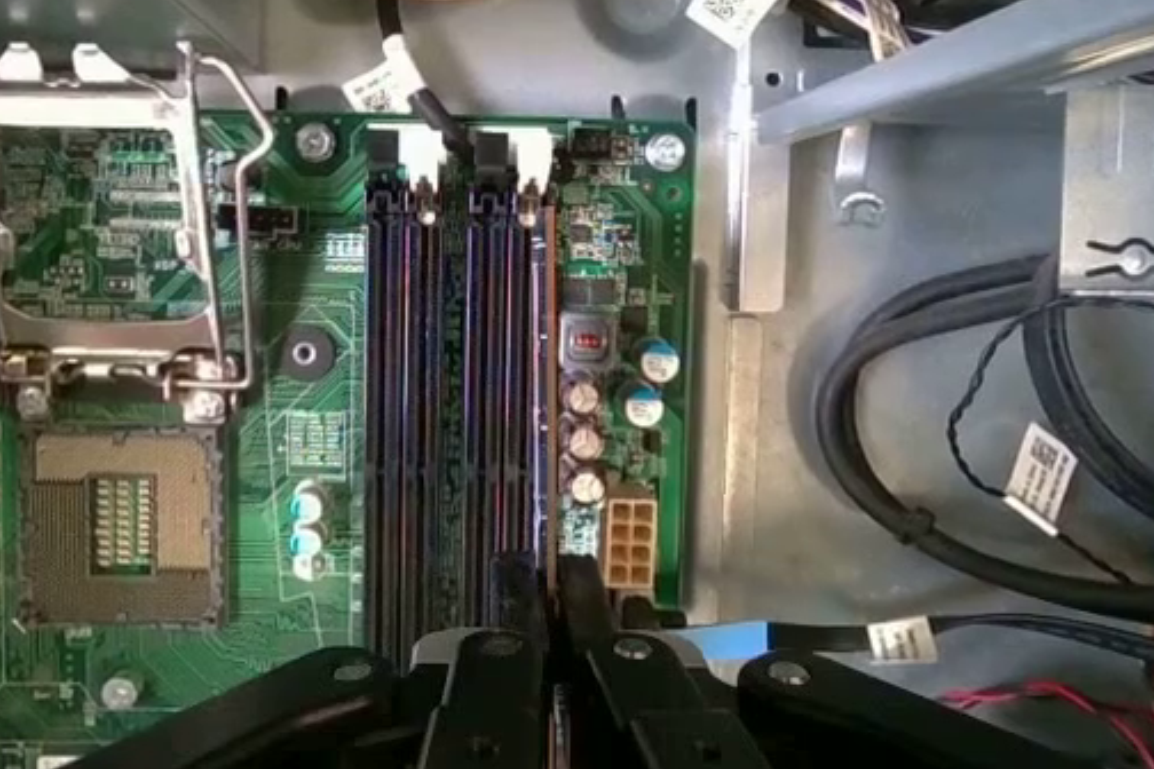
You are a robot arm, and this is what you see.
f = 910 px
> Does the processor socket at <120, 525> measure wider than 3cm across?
yes
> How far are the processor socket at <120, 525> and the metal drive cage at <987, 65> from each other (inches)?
about 7in
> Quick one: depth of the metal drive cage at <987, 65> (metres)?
about 0.11m
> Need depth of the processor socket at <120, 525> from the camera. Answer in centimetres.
about 19cm
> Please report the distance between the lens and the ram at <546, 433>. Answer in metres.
about 0.18m
